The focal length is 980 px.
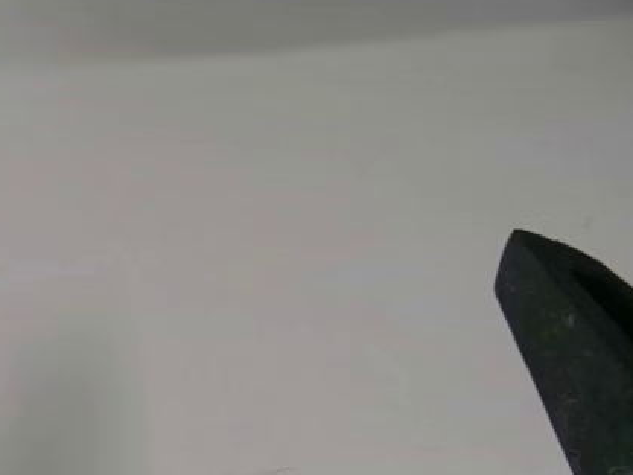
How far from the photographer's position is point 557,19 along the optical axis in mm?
324

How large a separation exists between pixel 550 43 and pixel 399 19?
0.043m

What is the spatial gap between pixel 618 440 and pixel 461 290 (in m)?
0.172

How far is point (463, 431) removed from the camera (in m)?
0.259

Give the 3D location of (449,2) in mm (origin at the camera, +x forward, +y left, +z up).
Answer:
(322, -38, 71)

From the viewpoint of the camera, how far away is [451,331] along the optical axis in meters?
0.271

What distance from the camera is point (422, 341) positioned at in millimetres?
269

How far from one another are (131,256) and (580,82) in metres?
0.140

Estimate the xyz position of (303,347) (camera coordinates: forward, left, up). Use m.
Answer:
(0.263, 0.004, -0.029)

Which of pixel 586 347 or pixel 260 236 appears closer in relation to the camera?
pixel 586 347

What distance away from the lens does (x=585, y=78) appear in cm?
31.5

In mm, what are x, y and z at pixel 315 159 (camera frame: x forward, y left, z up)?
(290, 2, 22)

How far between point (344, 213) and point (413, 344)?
0.135 feet

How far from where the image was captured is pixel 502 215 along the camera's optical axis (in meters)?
0.290

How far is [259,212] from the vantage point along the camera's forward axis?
28.0 cm

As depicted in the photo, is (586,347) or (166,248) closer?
(586,347)

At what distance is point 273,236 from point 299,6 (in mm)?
80

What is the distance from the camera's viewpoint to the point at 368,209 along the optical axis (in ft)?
0.933

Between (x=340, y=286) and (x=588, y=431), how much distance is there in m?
0.162

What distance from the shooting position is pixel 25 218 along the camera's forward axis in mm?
269
